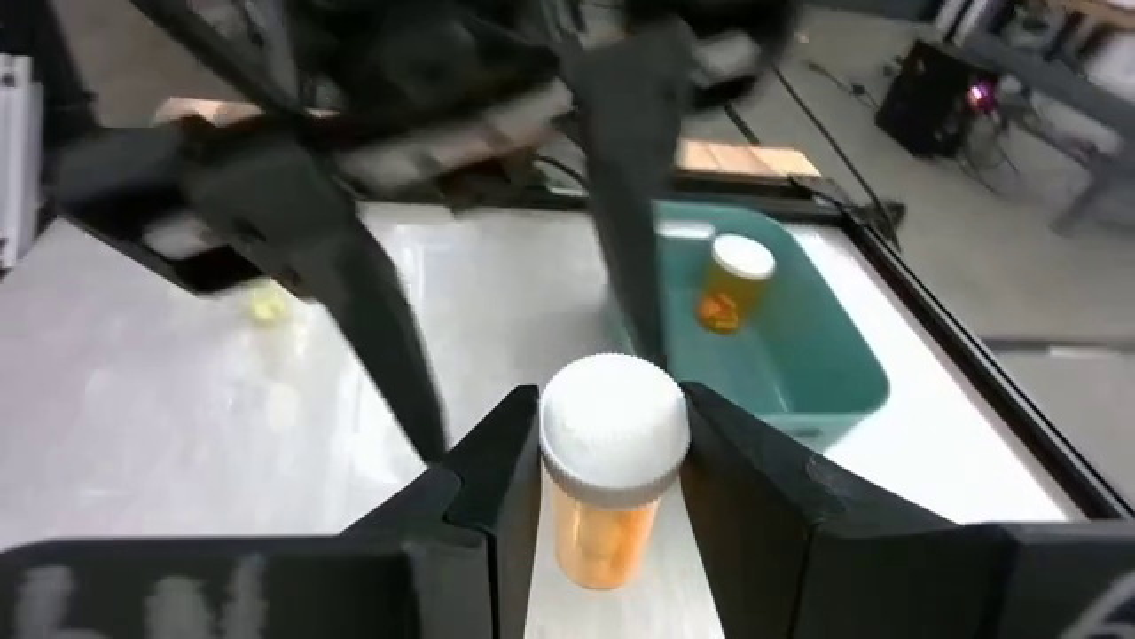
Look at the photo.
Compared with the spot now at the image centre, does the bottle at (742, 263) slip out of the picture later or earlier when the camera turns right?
later
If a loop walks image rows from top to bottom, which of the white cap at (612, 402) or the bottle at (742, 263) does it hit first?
the bottle
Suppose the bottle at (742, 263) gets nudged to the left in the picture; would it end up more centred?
yes
